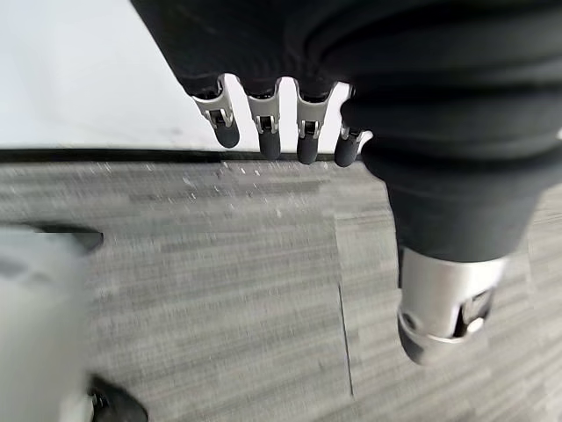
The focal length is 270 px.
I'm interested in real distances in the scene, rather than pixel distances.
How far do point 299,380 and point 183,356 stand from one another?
0.29 m

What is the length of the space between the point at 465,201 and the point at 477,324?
0.06m

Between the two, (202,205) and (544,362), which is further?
(544,362)

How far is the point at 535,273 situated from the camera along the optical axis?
3.625 feet

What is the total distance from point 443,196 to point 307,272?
25.25 inches

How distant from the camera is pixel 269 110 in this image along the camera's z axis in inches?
5.76

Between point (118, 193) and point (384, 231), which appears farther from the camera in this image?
point (384, 231)

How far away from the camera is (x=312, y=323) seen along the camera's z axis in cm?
69.0

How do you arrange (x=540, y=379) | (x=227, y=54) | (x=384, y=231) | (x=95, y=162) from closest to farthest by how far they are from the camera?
(x=227, y=54), (x=95, y=162), (x=384, y=231), (x=540, y=379)

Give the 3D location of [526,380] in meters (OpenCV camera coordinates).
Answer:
(0.918, 0.599, 1.049)

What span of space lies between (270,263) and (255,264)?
35 mm

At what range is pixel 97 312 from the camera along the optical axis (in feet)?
1.68

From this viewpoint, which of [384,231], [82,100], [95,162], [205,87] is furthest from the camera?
[384,231]

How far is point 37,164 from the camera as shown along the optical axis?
1.595 feet

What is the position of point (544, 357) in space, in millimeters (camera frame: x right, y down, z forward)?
(1046, 540, 1108)

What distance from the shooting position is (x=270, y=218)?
659 mm

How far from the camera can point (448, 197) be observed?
63mm

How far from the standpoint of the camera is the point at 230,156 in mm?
626

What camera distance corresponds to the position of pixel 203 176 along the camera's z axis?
0.60 m

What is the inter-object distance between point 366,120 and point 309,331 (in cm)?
68.6

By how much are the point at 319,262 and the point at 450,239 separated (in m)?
0.64

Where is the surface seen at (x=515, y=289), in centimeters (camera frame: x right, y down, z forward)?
(86.4, 24.5, 104.3)

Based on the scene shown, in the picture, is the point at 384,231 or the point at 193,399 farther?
the point at 384,231
